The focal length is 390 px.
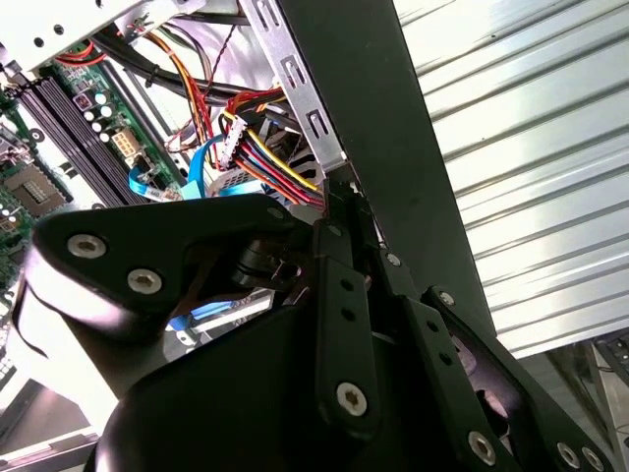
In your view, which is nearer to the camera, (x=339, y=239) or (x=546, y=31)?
(x=339, y=239)

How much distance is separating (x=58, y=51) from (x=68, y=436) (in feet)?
0.851

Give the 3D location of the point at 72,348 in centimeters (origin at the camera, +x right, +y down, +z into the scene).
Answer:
(-4.2, 2.0, 6.8)

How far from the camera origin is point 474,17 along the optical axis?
286mm

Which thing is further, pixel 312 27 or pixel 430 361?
pixel 312 27

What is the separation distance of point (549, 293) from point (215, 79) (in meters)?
0.407

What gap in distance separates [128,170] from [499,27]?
0.316 m

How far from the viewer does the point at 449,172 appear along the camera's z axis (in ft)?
1.160

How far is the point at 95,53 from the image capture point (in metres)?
0.272

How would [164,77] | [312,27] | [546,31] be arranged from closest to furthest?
[312,27] < [164,77] < [546,31]

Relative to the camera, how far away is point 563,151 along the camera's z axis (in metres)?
0.343

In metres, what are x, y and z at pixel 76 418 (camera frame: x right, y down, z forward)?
(-0.178, 0.138, 0.288)

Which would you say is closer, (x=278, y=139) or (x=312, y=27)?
(x=312, y=27)

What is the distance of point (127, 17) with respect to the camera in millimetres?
231

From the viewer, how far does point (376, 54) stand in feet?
0.460

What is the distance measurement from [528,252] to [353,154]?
32.0cm

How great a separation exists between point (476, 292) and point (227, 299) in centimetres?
14.2

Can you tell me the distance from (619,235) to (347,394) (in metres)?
0.446

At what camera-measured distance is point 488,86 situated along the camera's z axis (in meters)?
0.313

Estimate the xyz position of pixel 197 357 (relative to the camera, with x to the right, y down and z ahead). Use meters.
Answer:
(-0.020, 0.021, 0.067)

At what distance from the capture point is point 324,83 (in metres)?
0.146

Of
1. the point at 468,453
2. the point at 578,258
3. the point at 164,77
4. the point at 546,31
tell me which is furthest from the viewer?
the point at 578,258

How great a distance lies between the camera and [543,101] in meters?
0.319
